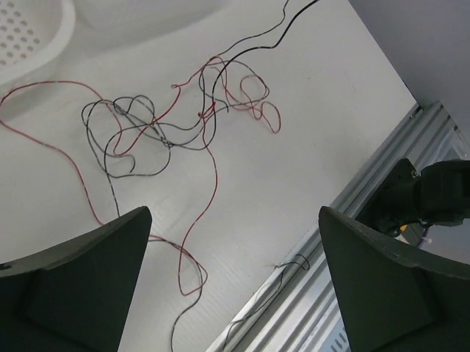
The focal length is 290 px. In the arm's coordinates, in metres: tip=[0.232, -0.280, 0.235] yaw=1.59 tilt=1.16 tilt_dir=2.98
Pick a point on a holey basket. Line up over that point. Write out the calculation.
Holey basket: pixel (37, 27)
Where the gripper would land: (165, 234)
Gap right in the picture ~ -0.164 m
Gap up in the picture ~ 0.233 m
Picture right, in the arm's axes = (cos(yaw), sin(yaw)) = (cos(1.59), sin(1.59)) = (-0.019, 1.000)
Picture up, in the arm's axes = (-sin(yaw), cos(yaw)) = (-1.000, -0.019)
Move = gap right * picture right + gap up * picture up = -0.164 * (-0.019, 1.000) + 0.233 * (-1.000, -0.019) = (-0.230, -0.168) m
New position = tip + move = (0.232, -0.280) + (-0.230, -0.168) = (0.002, -0.448) m
Distance to move = sqrt((-0.230)**2 + (-0.168)**2) = 0.285 m
Lined up to begin with (within 0.02 m)? 0.285 >= 0.02, so no
